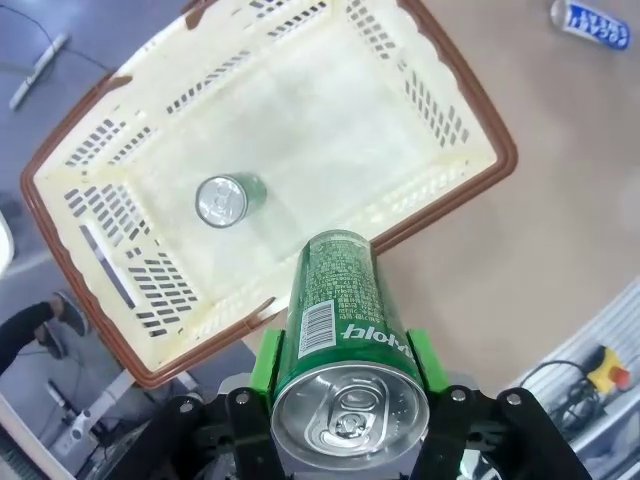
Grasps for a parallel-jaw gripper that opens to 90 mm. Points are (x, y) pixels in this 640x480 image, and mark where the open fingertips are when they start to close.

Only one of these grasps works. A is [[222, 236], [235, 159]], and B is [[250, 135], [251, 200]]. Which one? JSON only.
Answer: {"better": "A", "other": "finger_hits_object"}

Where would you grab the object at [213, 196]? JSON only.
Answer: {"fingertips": [[220, 166], [239, 232]]}

